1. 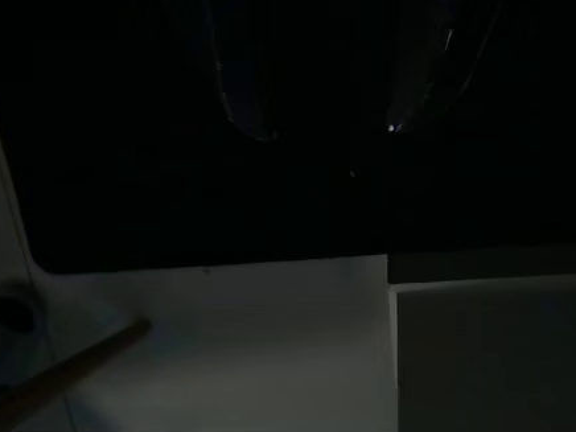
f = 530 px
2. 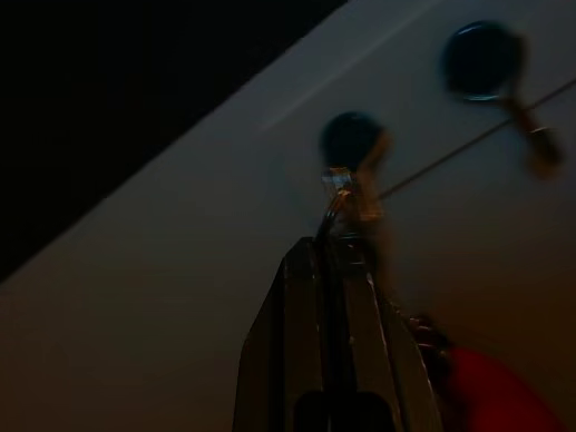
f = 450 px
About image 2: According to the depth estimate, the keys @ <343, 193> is 0.146m from the camera.
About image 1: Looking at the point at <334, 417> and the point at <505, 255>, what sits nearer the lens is the point at <505, 255>.
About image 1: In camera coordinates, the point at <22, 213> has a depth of 0.737m.
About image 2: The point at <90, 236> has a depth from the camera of 0.183m.
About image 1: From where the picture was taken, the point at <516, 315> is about 0.521m away.
